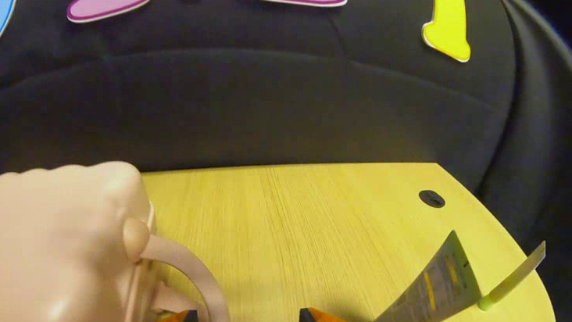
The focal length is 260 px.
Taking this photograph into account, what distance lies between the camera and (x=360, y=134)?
42.9cm

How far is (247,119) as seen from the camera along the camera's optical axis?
0.364m

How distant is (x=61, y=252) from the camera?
3.53 inches

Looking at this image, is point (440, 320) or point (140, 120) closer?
point (440, 320)

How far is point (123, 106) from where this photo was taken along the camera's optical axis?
0.293 meters

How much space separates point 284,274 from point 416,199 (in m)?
0.284

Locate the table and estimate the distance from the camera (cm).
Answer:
[310, 226], 30.6 cm

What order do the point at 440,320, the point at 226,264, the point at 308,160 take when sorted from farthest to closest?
the point at 308,160 > the point at 226,264 > the point at 440,320

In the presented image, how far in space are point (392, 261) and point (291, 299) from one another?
0.141 meters

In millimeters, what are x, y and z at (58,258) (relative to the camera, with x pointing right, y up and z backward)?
(-126, -56, -85)

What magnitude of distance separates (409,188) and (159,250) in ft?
1.373

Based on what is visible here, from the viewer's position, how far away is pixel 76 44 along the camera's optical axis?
209 mm

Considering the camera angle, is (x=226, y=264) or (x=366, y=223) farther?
(x=366, y=223)

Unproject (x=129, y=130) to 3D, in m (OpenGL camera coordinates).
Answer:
(-0.229, 0.060, -0.319)

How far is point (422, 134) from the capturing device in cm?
46.3

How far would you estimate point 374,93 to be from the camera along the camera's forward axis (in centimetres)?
38.1

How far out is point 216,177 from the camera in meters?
0.385

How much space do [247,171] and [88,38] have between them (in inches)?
13.42
